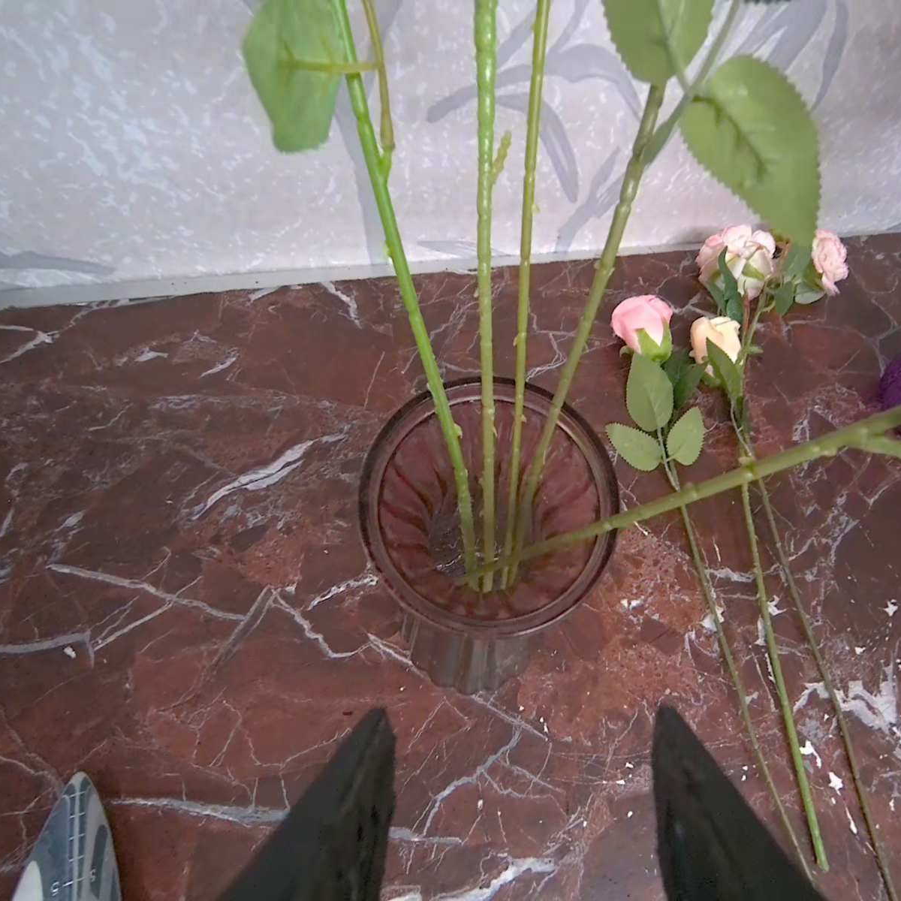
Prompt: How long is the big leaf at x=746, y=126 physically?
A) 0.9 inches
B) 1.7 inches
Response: B) 1.7 inches

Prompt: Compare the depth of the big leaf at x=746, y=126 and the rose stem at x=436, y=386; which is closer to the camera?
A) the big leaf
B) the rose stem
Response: A) the big leaf

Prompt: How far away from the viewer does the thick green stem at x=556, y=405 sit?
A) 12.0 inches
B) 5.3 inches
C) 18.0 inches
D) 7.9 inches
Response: D) 7.9 inches

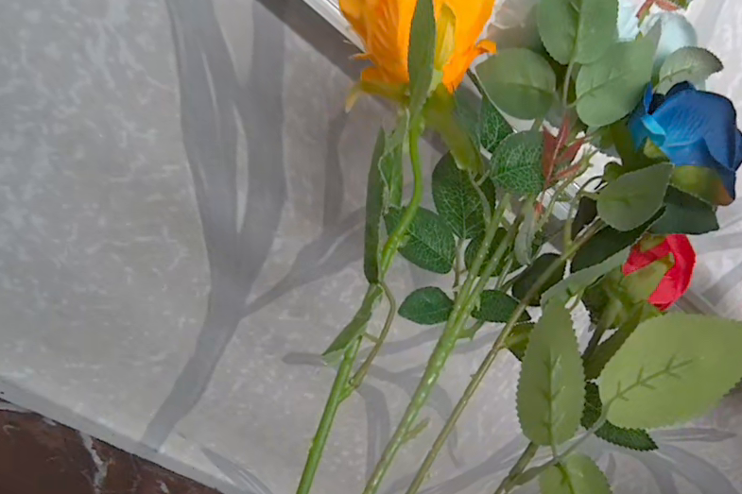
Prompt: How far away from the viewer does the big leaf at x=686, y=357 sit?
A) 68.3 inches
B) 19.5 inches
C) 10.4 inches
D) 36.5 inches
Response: C) 10.4 inches

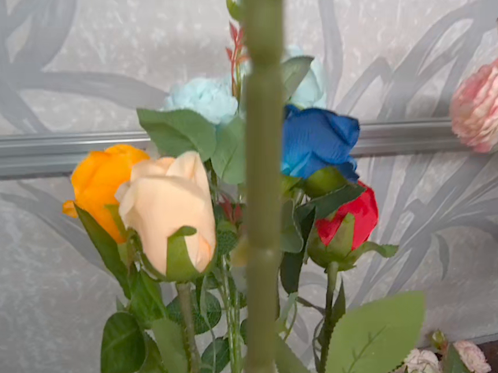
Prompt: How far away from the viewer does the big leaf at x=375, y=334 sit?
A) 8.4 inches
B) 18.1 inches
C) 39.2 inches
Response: A) 8.4 inches

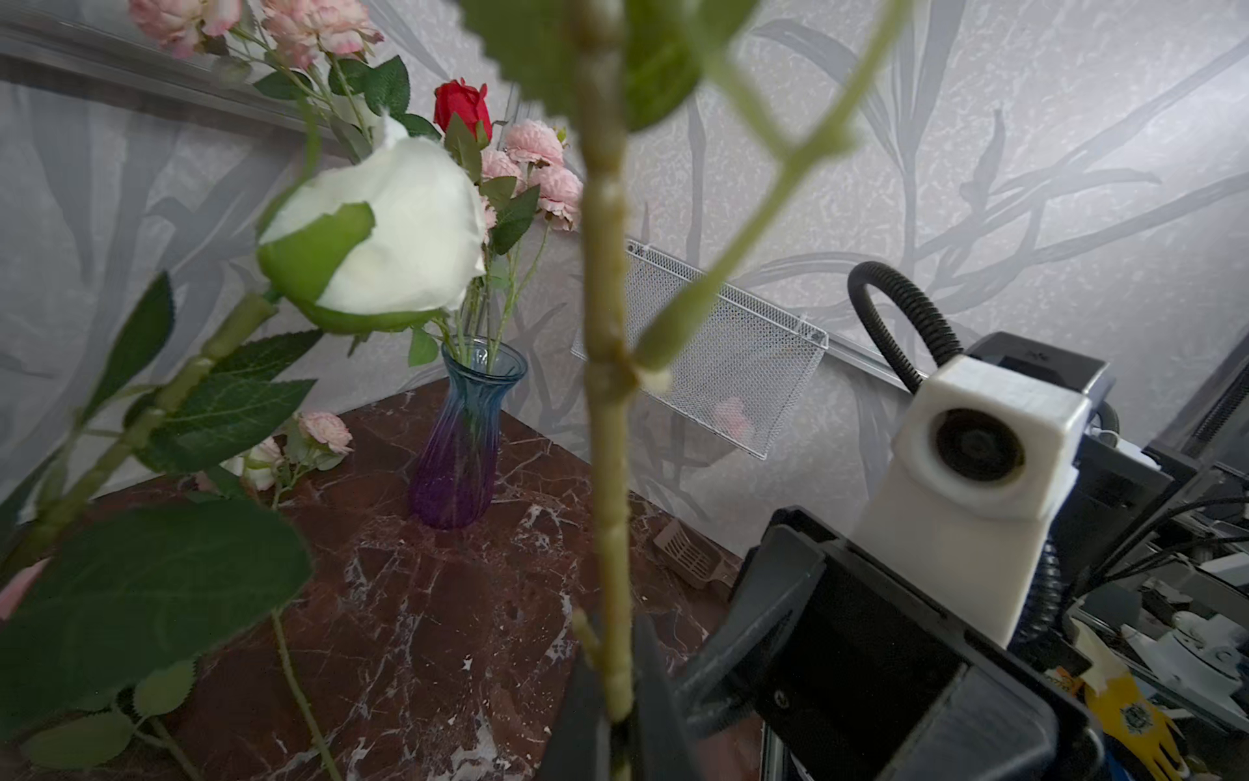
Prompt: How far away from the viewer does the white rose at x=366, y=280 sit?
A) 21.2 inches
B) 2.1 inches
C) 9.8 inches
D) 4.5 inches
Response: D) 4.5 inches

